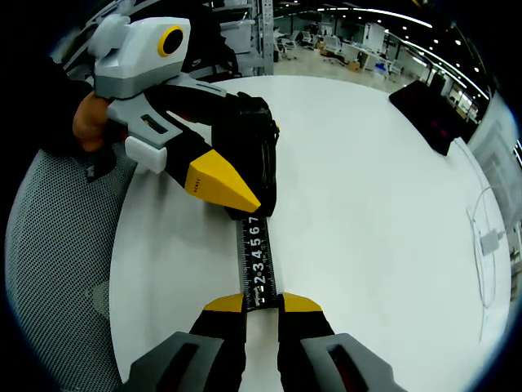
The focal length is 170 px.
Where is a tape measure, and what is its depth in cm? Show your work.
Location: (256, 267)
Edges: (239, 265), (272, 260)
Size in pixels = sqrt((272 - 239)^2 + (265 - 260)^2) = 33 px
Real size: about 2.3 cm
Distance = focal length * real size / size in pixels = 170 * 2.3 / 33 = 11.8 cm
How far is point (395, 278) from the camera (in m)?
0.123
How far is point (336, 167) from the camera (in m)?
0.188
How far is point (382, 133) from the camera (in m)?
0.227
